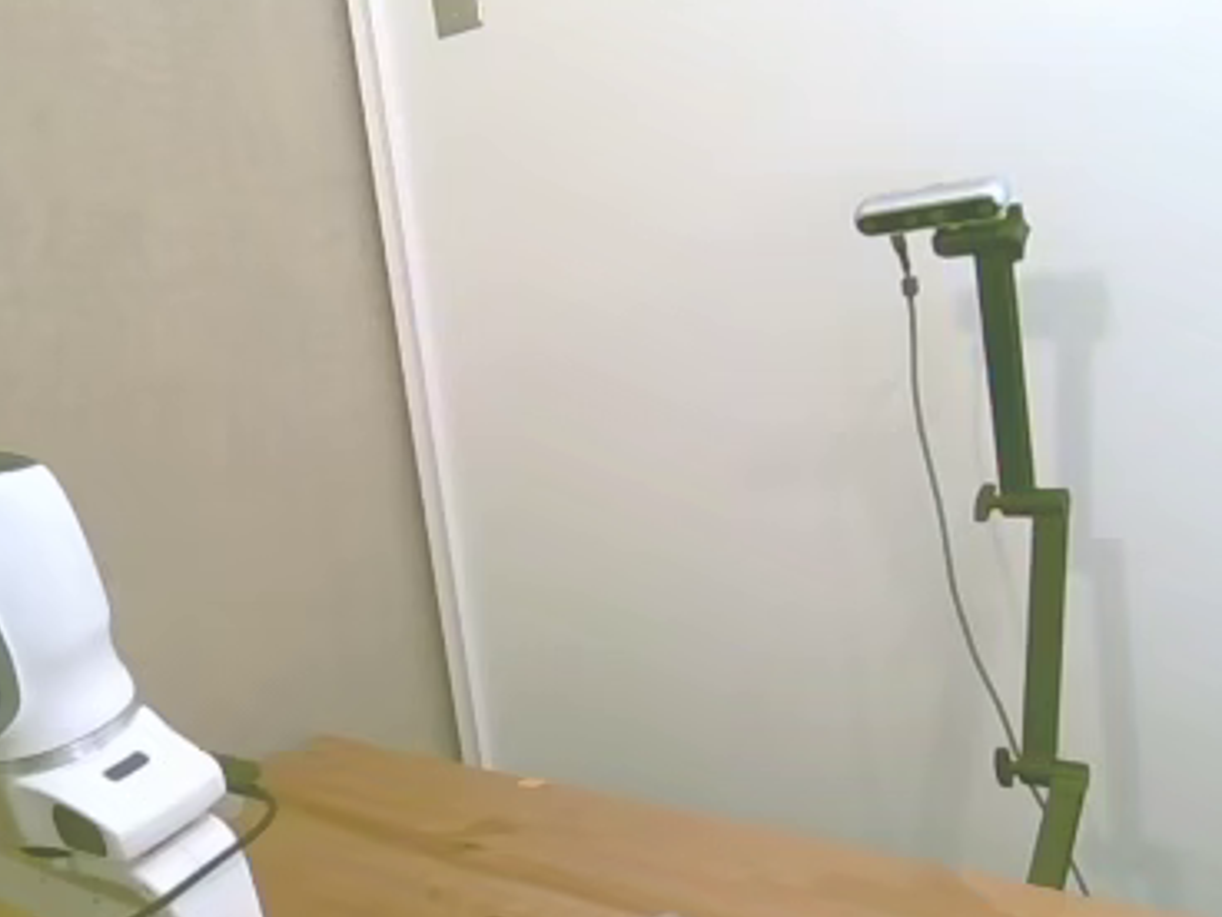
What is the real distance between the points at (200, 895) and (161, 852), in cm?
2.7
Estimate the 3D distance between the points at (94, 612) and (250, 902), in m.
0.153
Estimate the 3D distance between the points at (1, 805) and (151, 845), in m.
0.081
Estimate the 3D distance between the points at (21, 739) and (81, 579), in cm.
7.6
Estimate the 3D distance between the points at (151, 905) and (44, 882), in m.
0.090
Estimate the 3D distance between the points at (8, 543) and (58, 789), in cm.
11.4
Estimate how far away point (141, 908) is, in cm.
61.9
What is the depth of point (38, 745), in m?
0.593
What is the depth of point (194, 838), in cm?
60.3
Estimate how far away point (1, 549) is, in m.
0.563
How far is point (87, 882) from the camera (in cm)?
64.5
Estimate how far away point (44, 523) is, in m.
0.577
